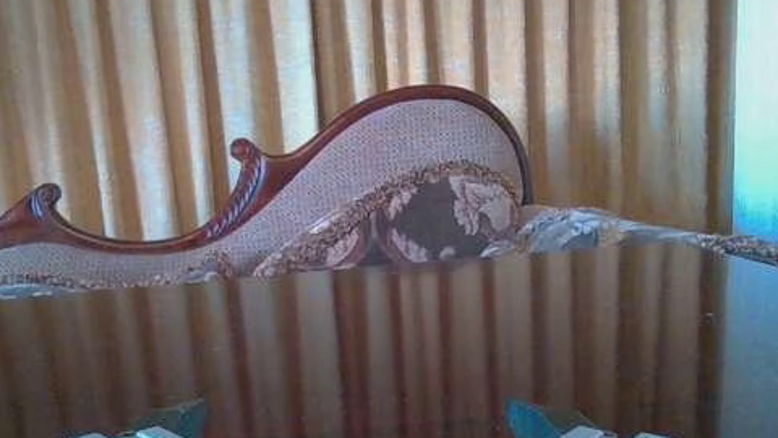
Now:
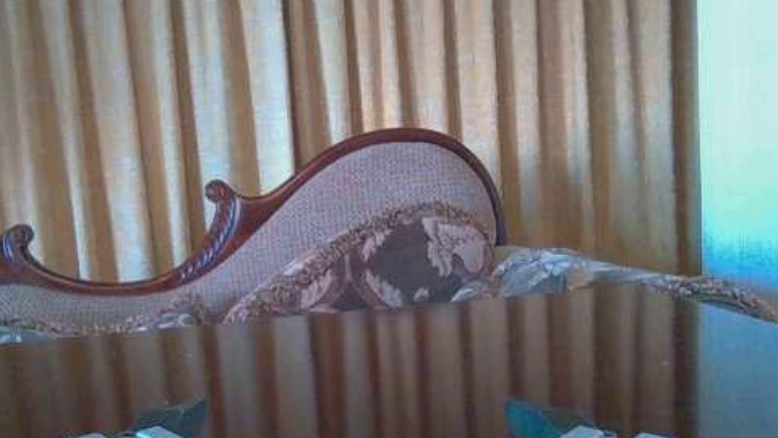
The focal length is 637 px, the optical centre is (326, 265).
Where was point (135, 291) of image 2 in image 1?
[161, 249]
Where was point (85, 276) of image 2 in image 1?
[111, 234]
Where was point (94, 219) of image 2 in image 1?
[119, 178]
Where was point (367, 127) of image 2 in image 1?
[392, 84]
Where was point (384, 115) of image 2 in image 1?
[410, 72]
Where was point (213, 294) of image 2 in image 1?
[239, 252]
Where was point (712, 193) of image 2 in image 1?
[745, 152]
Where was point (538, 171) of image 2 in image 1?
[566, 129]
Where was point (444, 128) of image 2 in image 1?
[471, 85]
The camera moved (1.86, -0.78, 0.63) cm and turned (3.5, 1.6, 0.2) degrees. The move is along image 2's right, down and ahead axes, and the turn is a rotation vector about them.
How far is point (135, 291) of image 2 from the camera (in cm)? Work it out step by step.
Same point in image 1: (161, 249)
Lens distortion: small
With the camera's turn undone = (161, 249) rotated by (-3.5, -1.6, -0.2) degrees = (142, 289)
Shift in x = 142 − 135 = 7 px, too small to triangulate
Depth by eye ≈ 176.4 cm
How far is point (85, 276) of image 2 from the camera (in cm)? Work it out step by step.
Same point in image 1: (111, 234)
Lens distortion: small
With the camera's turn undone = (111, 234) rotated by (-3.5, -1.6, -0.2) degrees = (91, 274)
Shift in x = 91 − 85 = 6 px, too small to triangulate
Depth by eye ≈ 227.3 cm
